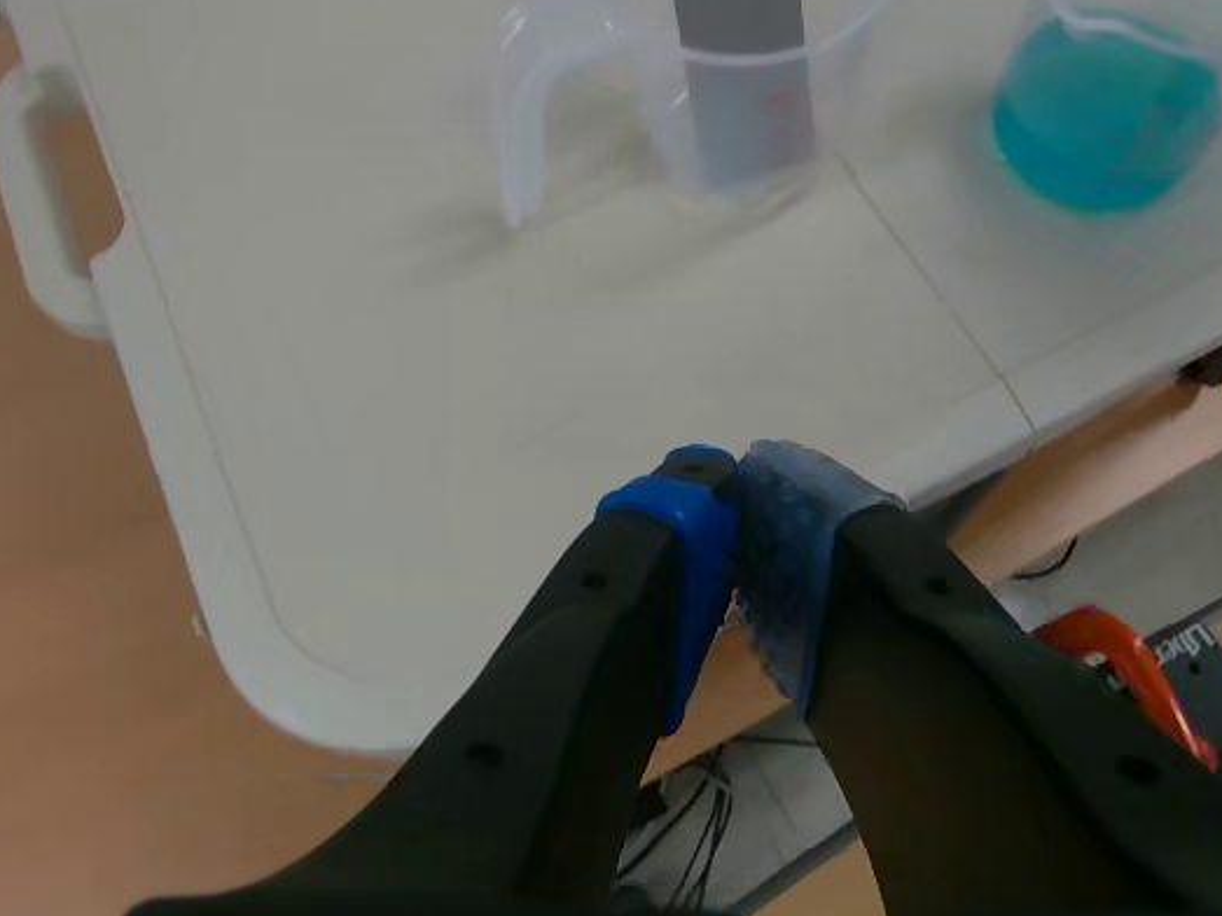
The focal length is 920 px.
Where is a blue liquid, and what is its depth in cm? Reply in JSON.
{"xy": [1106, 120], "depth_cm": 29.9}
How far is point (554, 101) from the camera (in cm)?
36.4
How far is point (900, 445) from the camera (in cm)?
30.8
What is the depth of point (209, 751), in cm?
48.9
